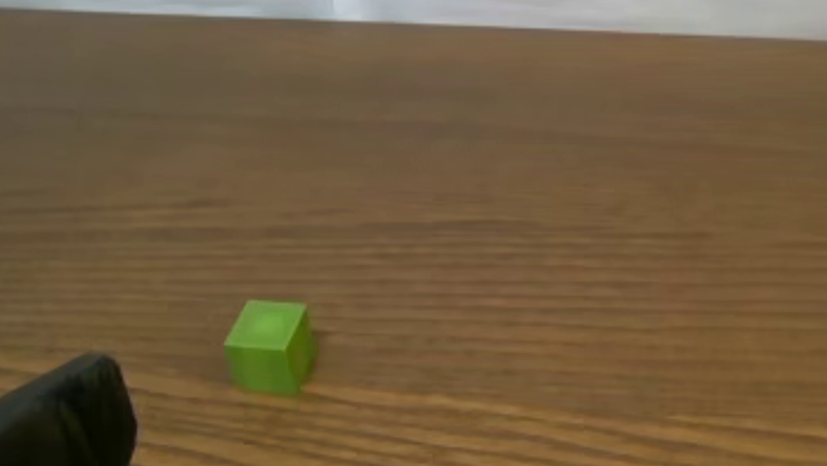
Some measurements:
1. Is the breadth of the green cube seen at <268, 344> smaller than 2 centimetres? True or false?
False.
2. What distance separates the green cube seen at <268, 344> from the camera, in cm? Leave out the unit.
30.4
